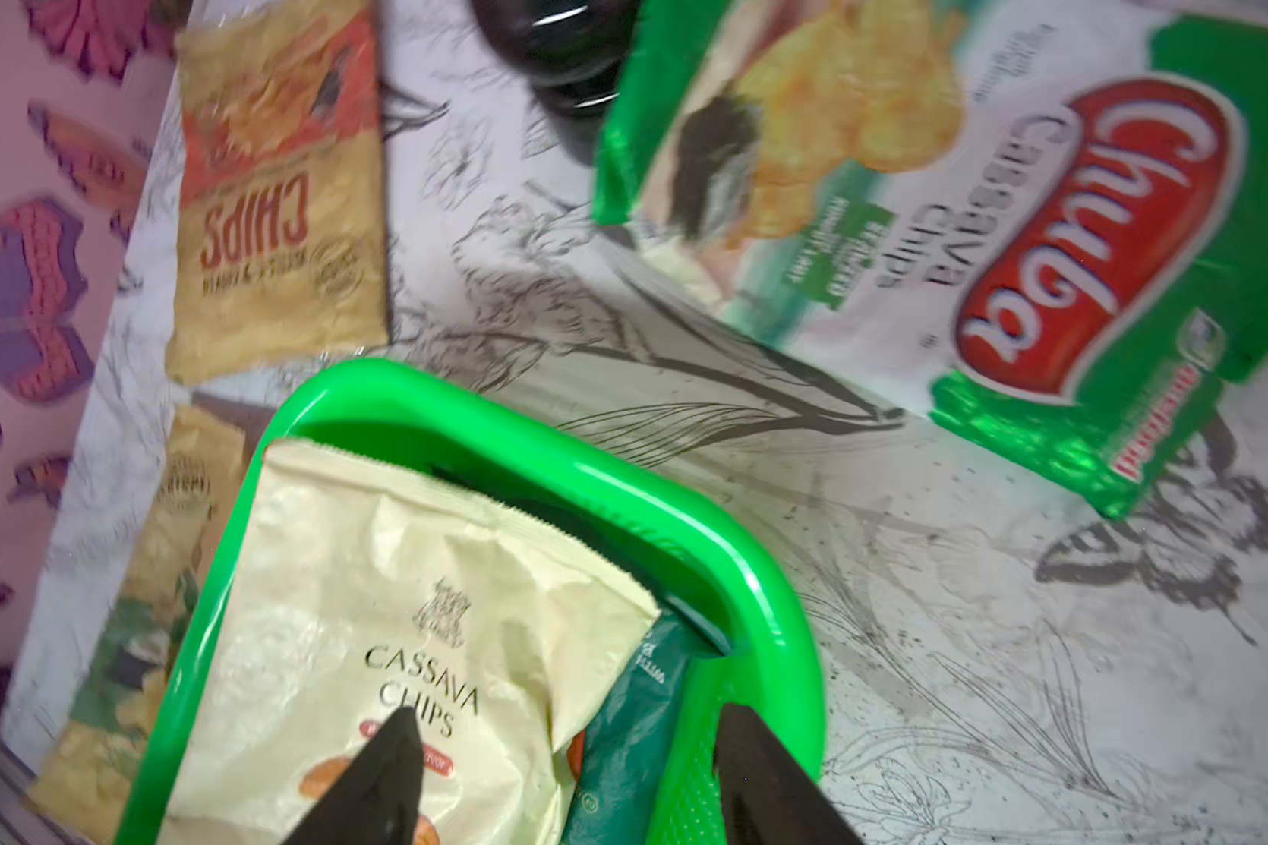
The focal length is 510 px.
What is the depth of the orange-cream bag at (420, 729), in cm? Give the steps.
Physical size: about 17.2 cm
Edge pixels: (210, 671), (569, 771)
Size in the image = sqrt((569 - 210)^2 + (771 - 671)^2) = 373 px
Depth = focal length * physical size / size in the image = 510 * 17.2 / 373 = 23.5 cm
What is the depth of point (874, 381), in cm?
23.4
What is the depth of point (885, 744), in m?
0.229
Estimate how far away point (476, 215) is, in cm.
34.2
